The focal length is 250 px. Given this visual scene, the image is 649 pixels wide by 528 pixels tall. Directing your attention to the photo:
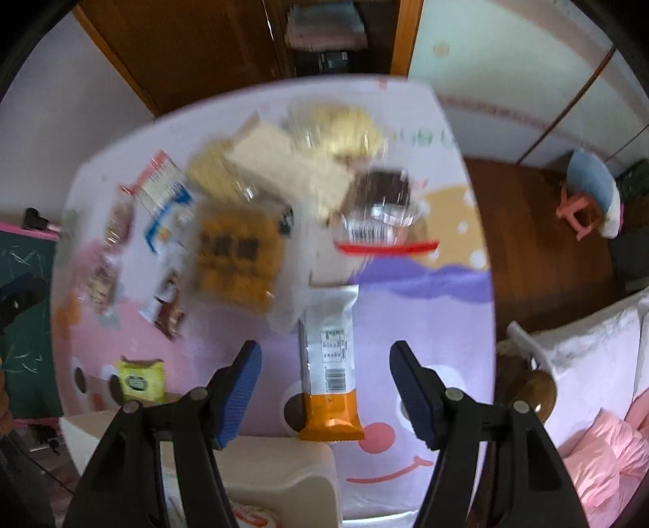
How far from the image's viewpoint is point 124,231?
215 mm

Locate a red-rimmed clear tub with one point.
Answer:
(385, 219)

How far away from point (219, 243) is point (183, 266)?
4.9 centimetres

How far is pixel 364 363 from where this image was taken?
0.633 feet

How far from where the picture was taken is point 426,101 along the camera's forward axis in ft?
0.764

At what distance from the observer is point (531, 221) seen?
2.850 ft

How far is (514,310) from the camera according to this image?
0.815 meters

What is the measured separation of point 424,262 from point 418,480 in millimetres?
212

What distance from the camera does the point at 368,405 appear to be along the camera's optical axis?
0.612 feet

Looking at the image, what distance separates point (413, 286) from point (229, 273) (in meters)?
0.147

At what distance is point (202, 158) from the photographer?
0.202 m

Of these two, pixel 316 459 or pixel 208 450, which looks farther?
pixel 316 459

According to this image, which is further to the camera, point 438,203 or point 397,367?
point 438,203

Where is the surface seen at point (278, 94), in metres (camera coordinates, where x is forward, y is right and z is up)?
(0.246, -0.059, 0.235)

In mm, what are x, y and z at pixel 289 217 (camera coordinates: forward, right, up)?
(174, -26, 45)

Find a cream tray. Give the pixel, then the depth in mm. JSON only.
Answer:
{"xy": [280, 467], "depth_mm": 121}

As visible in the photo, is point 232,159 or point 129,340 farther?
point 129,340

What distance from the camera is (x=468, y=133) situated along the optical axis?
742 mm

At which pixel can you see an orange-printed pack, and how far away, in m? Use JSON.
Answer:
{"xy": [235, 260], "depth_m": 0.169}

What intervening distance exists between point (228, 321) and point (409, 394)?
16.9 centimetres
